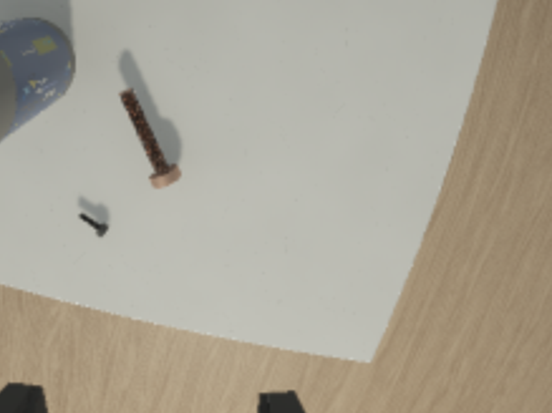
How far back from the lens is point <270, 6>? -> approx. 38.2 centimeters
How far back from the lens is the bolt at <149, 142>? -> approx. 39.3 centimeters
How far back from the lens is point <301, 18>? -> approx. 38.7 centimeters
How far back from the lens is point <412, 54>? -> approx. 40.4 centimeters
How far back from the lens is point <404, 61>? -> approx. 40.5 centimeters
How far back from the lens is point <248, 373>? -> approx. 152.9 centimeters
